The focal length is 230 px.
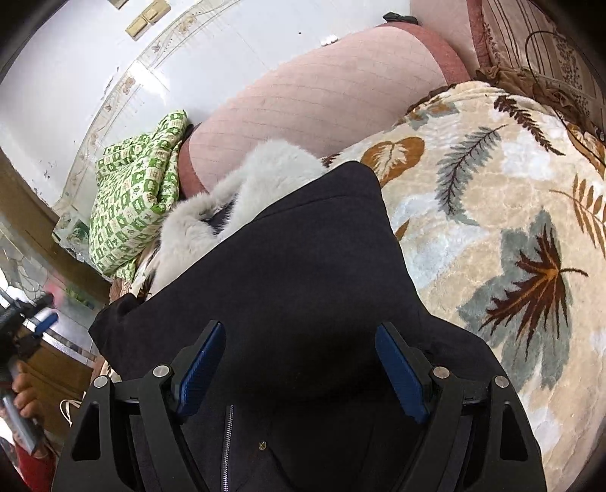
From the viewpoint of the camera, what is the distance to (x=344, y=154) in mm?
408

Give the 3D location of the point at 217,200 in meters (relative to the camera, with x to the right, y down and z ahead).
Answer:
(-0.154, -0.114, 0.409)

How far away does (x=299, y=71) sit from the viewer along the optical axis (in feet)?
1.255

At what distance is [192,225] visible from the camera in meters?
0.373

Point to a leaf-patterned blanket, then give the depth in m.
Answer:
[492,211], 0.174 m

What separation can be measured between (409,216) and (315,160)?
153mm

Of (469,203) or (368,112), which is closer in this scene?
(469,203)

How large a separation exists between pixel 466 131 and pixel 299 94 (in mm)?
327

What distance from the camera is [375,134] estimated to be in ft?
1.310

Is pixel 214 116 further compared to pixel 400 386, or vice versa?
pixel 214 116

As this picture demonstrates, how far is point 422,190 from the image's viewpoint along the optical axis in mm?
245

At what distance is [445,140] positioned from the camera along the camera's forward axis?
271mm

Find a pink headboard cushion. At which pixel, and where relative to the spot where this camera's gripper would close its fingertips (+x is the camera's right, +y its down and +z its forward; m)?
(314, 102), offset (0.030, -0.356, 0.262)

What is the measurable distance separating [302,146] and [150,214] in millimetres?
378

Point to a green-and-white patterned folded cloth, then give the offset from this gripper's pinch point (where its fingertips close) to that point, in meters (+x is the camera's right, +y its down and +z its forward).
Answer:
(133,196), offset (-0.396, -0.188, 0.308)

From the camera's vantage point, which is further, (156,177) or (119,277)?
(119,277)

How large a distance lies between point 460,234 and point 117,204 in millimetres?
696

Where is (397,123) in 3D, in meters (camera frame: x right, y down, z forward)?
(0.199, -0.279, 0.383)

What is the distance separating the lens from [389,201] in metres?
0.263

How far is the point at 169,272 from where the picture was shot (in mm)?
322

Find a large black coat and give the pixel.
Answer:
(303,272)

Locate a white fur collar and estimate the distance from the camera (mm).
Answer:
(242, 189), 311 mm
